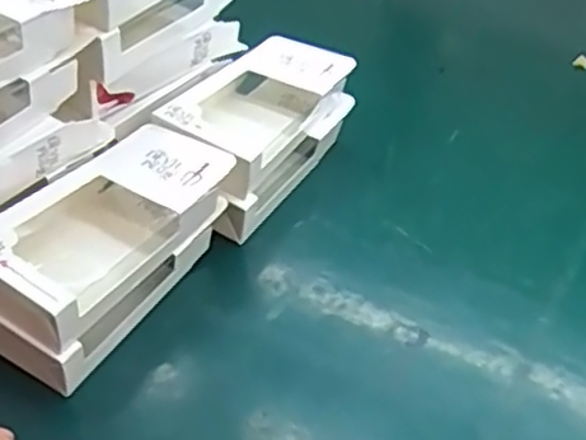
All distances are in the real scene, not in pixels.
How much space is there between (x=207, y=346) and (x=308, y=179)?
0.689 ft

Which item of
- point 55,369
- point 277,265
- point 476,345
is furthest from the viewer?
point 277,265

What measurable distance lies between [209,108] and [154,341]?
0.705ft

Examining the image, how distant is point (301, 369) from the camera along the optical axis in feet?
1.76

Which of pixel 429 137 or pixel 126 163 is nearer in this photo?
pixel 126 163

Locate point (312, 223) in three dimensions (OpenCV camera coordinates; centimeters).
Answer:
(1.6, 0.3, 66.2)

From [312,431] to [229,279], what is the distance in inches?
6.53

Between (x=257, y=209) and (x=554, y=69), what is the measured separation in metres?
0.43

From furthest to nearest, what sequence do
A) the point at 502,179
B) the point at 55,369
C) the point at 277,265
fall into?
1. the point at 502,179
2. the point at 277,265
3. the point at 55,369

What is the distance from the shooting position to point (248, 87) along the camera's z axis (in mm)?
743

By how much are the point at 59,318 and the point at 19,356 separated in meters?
0.07

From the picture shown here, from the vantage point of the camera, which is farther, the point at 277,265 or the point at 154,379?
the point at 277,265

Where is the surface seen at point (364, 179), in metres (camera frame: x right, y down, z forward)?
(0.065, -0.037, 0.705)

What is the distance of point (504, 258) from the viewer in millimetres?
638

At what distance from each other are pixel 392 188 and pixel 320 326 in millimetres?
182

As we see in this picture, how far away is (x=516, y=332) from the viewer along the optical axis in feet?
1.91

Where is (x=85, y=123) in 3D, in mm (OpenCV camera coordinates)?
(-153, -71, 567)

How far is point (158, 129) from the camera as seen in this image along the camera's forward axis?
612 millimetres

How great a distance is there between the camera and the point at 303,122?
0.68 meters

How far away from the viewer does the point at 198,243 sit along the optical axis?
604mm

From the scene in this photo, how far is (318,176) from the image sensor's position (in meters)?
0.71

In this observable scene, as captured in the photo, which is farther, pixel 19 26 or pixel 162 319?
pixel 162 319

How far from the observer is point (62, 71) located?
21.33 inches
